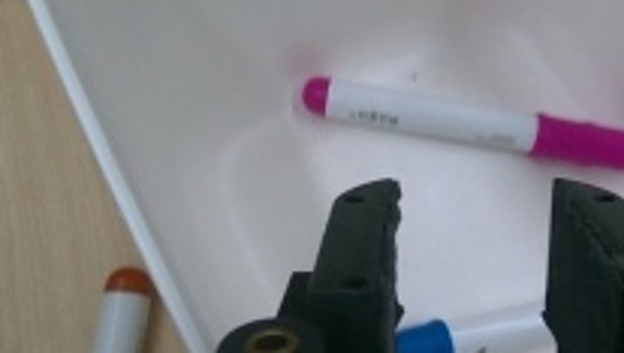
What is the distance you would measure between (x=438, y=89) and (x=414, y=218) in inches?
2.23

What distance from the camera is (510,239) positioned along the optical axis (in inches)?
9.55

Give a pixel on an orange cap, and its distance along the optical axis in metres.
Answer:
(119,336), 0.228 metres

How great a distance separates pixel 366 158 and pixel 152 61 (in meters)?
0.092

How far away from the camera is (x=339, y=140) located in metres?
0.254

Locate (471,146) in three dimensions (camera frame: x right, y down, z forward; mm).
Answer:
(64, -12, 255)

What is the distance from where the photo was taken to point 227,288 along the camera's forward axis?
0.777 feet

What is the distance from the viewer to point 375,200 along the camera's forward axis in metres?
0.098

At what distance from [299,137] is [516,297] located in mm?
102

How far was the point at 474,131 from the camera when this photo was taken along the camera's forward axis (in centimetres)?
24.6

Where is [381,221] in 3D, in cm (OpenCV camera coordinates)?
(1.0, 0.6, 9.2)

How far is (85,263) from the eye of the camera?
241 mm

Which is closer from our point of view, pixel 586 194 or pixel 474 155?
pixel 586 194

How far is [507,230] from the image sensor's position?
0.244m

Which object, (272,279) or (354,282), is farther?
(272,279)

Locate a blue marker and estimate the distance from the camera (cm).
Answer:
[459, 339], 22.8 cm

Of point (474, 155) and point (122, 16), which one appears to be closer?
point (122, 16)

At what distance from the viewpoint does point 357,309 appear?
74 mm

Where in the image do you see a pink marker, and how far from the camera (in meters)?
[465, 122], 0.246 meters

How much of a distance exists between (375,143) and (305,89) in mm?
33
